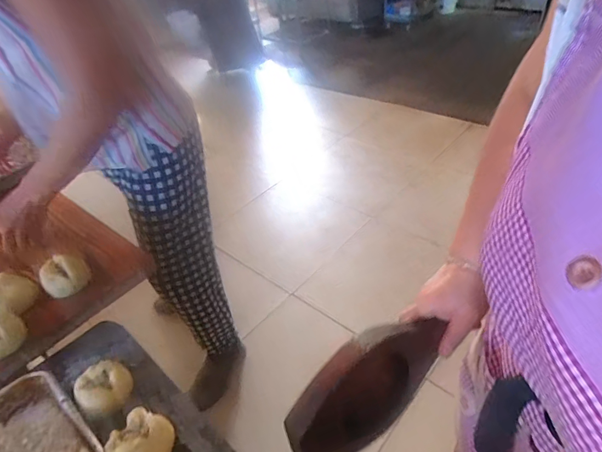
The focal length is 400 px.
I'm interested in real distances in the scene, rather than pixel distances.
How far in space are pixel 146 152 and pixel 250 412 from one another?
3.140 feet

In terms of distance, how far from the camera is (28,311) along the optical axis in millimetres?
672

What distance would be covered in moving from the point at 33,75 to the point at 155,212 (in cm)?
36.3

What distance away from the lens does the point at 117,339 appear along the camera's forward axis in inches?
27.91

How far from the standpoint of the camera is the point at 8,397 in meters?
0.587

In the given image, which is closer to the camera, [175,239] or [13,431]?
[13,431]

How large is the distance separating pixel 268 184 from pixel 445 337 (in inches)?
74.34

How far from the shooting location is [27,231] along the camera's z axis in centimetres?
79.3

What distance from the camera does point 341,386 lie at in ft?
1.334

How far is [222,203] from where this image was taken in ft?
6.973

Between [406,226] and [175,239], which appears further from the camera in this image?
[406,226]

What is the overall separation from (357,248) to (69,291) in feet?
4.422

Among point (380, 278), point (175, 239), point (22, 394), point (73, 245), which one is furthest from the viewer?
point (380, 278)

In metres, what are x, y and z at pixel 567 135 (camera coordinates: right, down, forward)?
(0.152, -0.052, 0.231)

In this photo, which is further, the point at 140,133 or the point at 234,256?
the point at 234,256

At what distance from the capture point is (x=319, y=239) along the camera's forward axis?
1927 mm

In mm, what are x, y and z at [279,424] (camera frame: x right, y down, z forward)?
(-73, 688, 1401)

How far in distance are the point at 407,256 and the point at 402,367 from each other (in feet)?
4.589

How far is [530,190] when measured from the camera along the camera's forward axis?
0.255 metres

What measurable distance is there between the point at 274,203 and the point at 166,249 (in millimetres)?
1168

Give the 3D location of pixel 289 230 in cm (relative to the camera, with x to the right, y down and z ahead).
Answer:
(-5.8, 2.0, 200.3)

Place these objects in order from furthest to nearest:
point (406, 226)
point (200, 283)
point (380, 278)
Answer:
point (406, 226) > point (380, 278) > point (200, 283)

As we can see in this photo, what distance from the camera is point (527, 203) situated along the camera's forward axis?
255 mm
